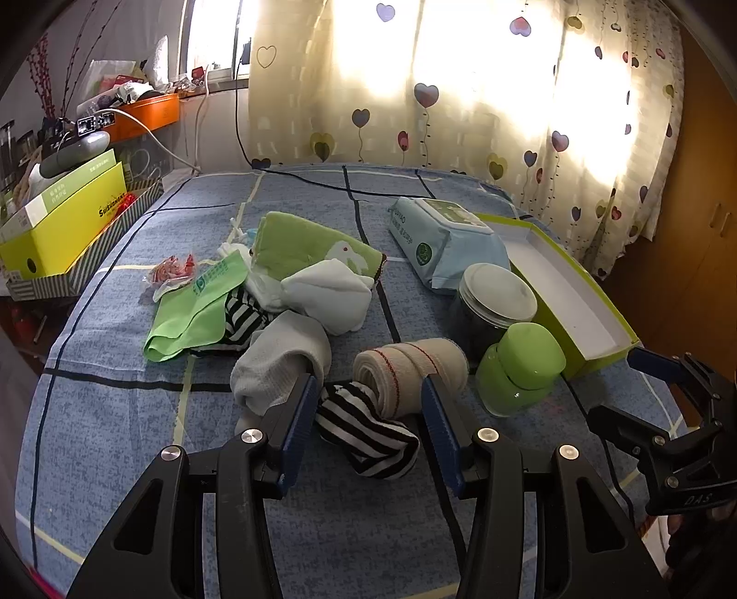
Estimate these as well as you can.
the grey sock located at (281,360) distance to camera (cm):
14.9
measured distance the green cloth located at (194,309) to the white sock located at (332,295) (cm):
12.6
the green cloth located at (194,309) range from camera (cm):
21.1
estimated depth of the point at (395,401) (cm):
14.9
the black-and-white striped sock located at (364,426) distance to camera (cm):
14.1
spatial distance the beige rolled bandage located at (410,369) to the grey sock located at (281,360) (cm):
7.3
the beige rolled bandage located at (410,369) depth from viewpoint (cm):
15.8
